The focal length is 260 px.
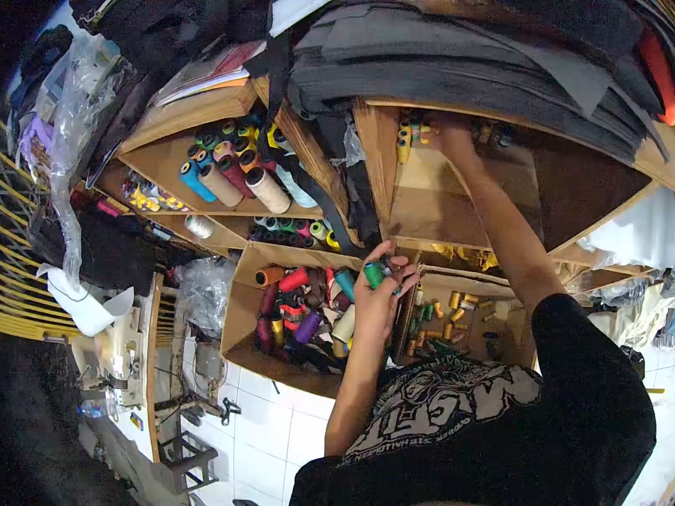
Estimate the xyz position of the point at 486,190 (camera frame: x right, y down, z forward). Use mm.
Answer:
(231, -101, 350)

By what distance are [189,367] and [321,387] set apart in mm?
1422

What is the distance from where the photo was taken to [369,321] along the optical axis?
0.353m

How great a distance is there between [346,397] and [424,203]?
370 mm

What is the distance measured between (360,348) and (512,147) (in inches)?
21.21

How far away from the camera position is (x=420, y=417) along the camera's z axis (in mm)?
236

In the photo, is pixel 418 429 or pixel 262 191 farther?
pixel 262 191

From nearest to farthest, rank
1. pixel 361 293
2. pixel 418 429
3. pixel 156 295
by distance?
pixel 418 429
pixel 361 293
pixel 156 295

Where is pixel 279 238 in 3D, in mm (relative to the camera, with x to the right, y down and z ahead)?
(-167, -42, 732)

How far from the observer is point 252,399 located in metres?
1.403

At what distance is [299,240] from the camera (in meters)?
0.722

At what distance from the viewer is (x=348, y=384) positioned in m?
0.354

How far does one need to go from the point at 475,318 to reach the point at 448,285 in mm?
156

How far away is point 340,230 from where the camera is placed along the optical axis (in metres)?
0.445

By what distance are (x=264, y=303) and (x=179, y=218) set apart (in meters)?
0.466

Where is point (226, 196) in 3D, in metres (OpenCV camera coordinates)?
(-0.232, -0.117, 0.495)

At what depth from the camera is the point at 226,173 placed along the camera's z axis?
0.453 metres

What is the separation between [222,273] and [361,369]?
0.985 meters

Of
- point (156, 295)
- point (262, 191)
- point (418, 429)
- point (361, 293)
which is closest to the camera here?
point (418, 429)

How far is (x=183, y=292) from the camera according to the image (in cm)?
120.8

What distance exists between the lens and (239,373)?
4.792 feet
